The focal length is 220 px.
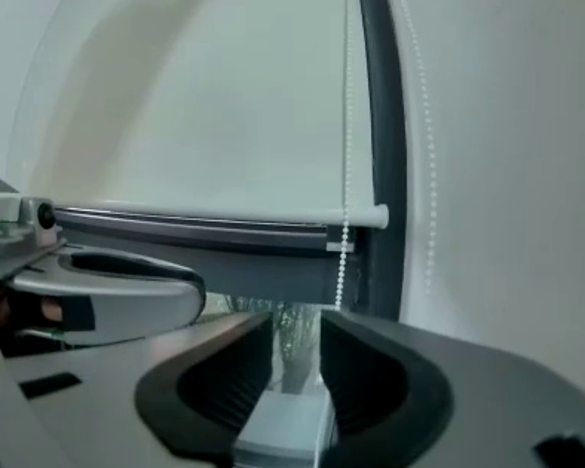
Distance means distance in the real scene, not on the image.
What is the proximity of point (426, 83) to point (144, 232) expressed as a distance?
0.388 metres

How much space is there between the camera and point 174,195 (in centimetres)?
24.1

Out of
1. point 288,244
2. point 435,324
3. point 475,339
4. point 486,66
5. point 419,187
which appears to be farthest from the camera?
point 288,244

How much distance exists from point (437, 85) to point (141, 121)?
34.7cm

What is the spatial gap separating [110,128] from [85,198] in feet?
0.372

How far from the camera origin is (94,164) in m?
0.264

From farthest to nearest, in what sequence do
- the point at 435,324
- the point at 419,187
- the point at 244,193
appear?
the point at 244,193, the point at 419,187, the point at 435,324

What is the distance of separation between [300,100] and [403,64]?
12.7cm

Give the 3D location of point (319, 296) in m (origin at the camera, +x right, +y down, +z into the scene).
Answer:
(0.036, 0.082, 0.291)

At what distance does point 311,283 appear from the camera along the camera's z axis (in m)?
0.290

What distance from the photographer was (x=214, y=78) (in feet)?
0.757

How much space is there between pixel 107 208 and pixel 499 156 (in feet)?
1.323

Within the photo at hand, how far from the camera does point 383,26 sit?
0.192 m

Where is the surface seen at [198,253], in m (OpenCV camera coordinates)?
(-0.132, 0.029, 0.302)

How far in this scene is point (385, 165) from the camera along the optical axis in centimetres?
21.5

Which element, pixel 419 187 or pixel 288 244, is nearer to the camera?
pixel 419 187

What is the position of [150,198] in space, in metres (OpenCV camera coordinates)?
(-0.175, -0.040, 0.247)

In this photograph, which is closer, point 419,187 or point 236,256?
point 419,187

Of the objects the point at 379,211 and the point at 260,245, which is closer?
the point at 379,211

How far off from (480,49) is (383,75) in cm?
14.4

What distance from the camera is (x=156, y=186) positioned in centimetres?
24.5

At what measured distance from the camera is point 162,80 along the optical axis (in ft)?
0.794

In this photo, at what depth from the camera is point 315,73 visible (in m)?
0.215
